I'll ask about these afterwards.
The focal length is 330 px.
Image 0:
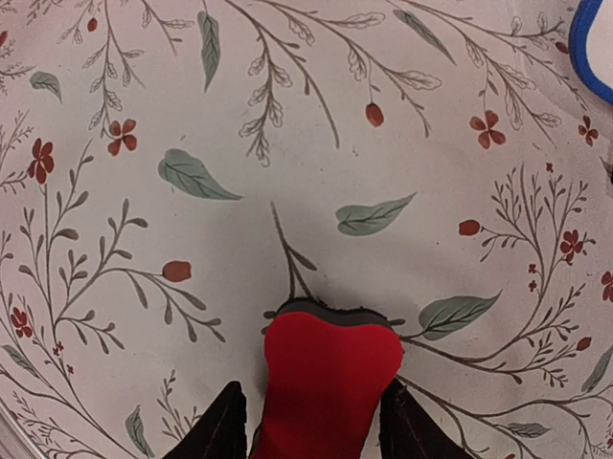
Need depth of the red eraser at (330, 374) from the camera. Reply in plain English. Its depth is about 3.3 inches.
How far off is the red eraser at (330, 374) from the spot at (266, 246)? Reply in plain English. Approximately 1.7 inches.
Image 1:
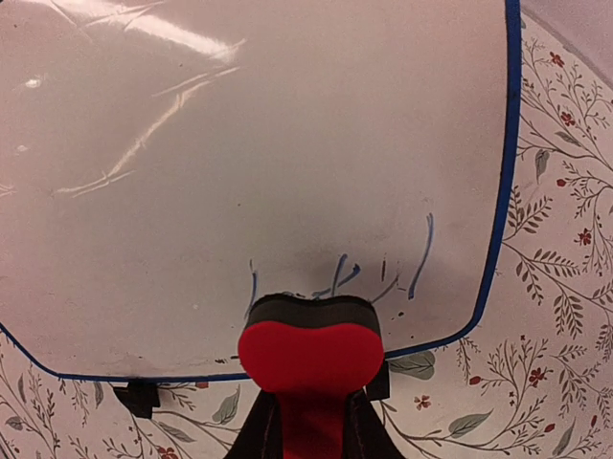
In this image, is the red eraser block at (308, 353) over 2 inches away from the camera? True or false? True
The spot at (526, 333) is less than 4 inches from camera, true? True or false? False
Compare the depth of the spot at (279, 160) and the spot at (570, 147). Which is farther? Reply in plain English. The spot at (570, 147).
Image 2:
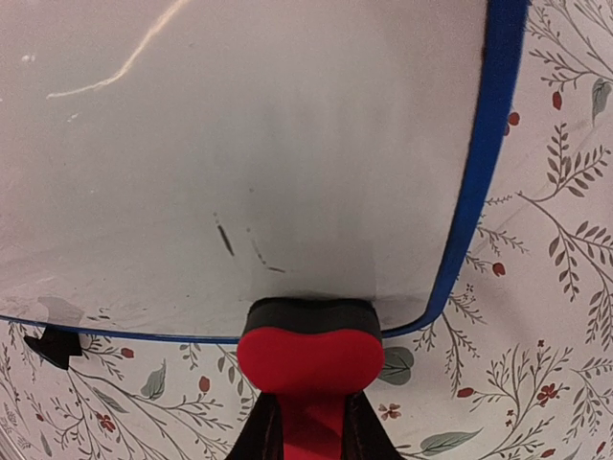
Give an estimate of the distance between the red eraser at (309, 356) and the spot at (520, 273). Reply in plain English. Approximately 4.3 inches.
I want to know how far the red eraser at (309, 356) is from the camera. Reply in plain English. Roughly 3.0 inches.
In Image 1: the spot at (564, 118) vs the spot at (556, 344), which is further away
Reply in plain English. the spot at (564, 118)
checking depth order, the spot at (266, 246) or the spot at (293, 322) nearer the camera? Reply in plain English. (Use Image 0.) Pretty sure it's the spot at (293, 322).
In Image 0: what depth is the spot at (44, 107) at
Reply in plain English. That's 4.1 inches.
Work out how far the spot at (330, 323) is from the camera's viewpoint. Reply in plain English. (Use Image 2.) I'd say 3.1 inches.
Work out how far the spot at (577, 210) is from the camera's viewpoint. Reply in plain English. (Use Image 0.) Close to 3.9 inches.
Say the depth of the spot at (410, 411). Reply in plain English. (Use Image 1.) 7.0 inches from the camera.
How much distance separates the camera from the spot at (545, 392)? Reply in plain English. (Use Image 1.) Roughly 6.7 inches.
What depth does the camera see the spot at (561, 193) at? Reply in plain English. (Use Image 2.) Close to 4.8 inches.
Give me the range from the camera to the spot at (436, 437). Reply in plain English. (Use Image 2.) 5.2 inches.
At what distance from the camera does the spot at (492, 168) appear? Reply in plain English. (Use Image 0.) It's about 4.0 inches away.
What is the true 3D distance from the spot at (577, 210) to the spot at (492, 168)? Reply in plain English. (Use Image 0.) 1.8 inches or so.
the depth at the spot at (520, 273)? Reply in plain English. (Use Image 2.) Maybe 5.0 inches.
